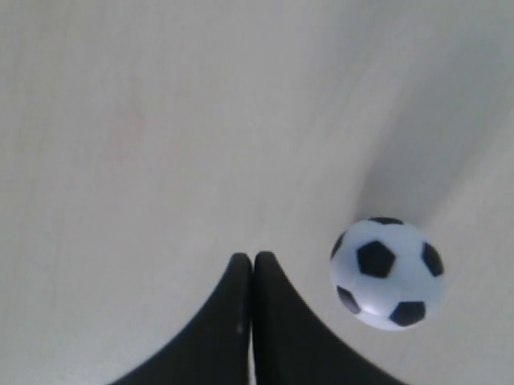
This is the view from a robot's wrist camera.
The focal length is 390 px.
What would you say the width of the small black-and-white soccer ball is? 1.3 inches.
